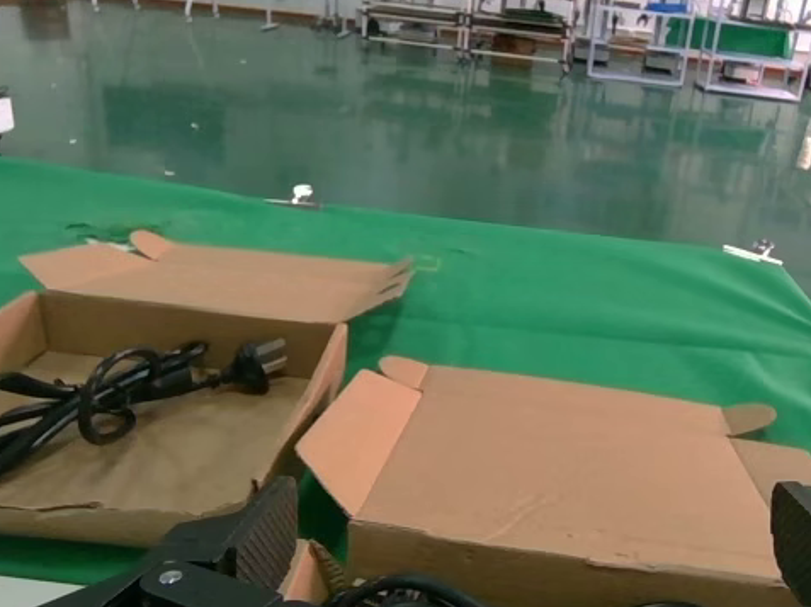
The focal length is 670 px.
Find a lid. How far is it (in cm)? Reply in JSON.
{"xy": [221, 279], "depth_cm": 62.4}
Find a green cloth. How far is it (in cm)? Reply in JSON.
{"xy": [648, 317], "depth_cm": 67.9}
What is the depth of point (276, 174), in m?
3.259
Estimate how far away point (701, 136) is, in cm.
486.5
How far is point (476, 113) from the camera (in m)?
4.747
